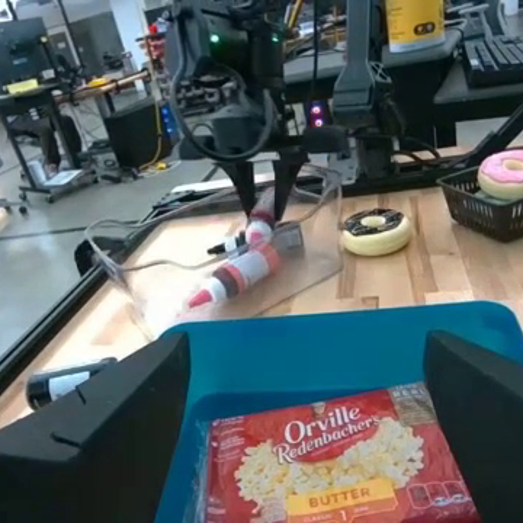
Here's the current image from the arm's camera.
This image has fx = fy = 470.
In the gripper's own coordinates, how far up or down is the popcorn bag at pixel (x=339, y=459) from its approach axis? Down: 15.7 centimeters.
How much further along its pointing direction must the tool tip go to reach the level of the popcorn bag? Roughly 13.6 centimeters.
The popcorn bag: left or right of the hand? Right.
